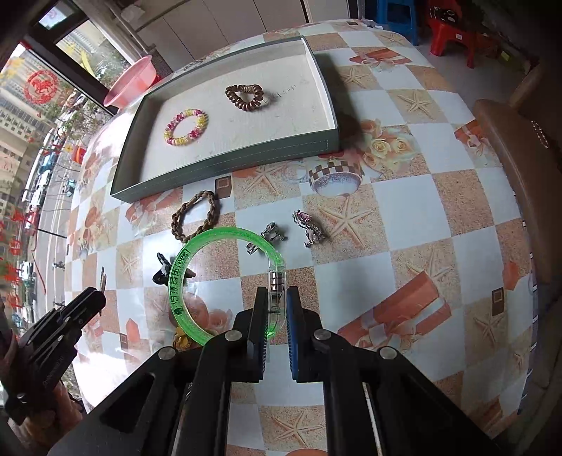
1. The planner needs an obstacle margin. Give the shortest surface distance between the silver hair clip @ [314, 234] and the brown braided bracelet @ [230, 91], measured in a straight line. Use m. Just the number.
0.143
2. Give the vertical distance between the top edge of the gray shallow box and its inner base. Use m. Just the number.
0.030
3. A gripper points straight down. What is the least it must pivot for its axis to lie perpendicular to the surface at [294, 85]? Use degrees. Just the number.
2
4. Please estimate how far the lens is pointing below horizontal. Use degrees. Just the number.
69
